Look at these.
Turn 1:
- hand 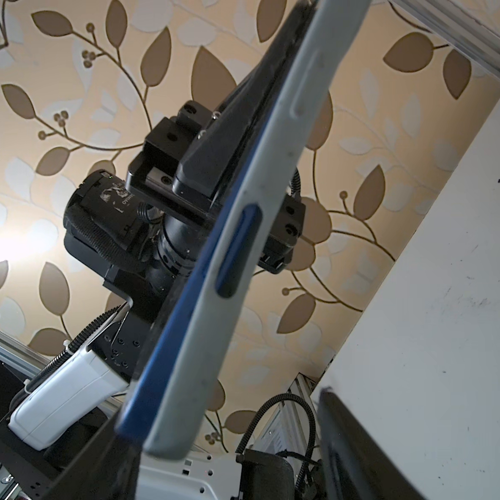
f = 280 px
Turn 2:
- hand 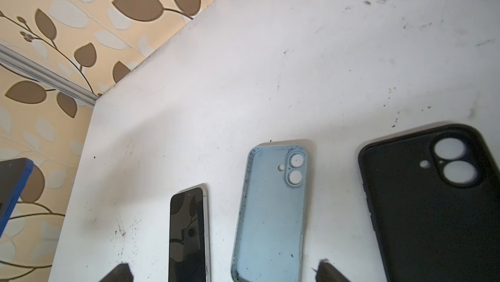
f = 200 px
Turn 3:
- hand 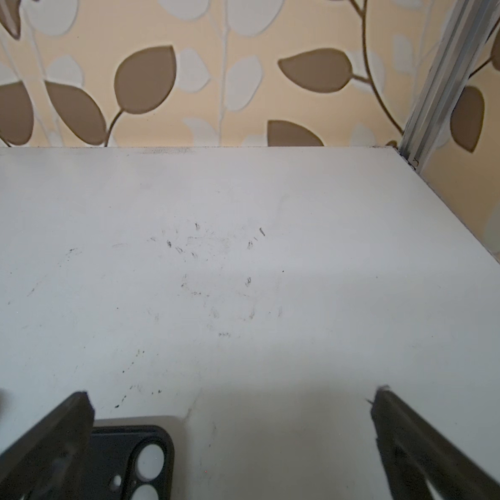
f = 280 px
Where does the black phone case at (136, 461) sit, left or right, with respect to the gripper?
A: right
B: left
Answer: B: left
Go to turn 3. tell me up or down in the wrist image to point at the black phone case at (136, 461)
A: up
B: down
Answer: B: down
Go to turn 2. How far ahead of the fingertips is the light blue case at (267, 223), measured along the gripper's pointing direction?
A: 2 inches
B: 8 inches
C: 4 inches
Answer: C: 4 inches
